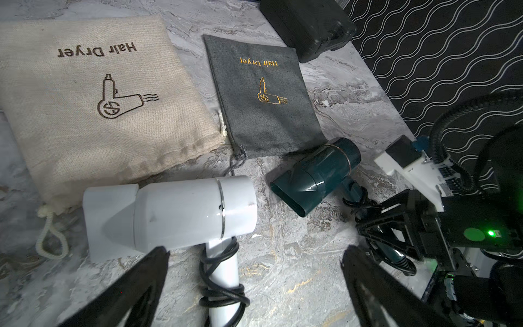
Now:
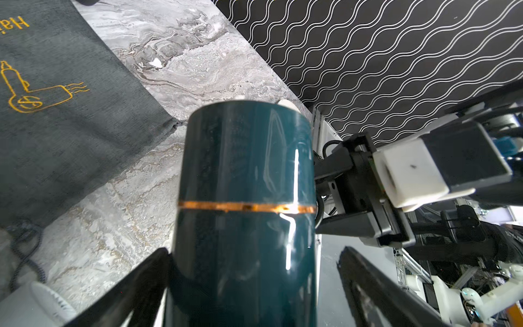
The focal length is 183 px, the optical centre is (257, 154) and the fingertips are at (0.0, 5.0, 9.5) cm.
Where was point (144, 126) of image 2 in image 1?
[307, 135]
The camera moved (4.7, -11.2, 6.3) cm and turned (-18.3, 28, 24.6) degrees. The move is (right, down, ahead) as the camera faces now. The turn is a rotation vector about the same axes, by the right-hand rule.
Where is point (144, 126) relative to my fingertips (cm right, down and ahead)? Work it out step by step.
Match in image 1: (307, 135)
Lens distortion: small
With the camera's turn undone = (307, 135) rotated by (18.3, -28, -24.6) degrees = (190, 71)
Shift in y = 71 - 126 = -55 px
Pixels from centre = 71 - 154 = -83 px
Depth = (focal length * move down - pixels from centre * move ahead) / shift = (183 * (-11.2) - (-83) * 6.3) / (-55) = (-2049.6 - (-522.9)) / (-55) = -1526.7 / (-55) = 27.8 cm
Right of the camera ~ -17.1 cm
Down from the camera ~ -4.0 cm
From the fingertips = (right, down, depth) - fingertips = (-17.1, -4.0, 27.8) - (0.0, 5.0, 9.5) = (-17.1, -9.0, 18.3) cm
Would closing now pinch that exact spot? no
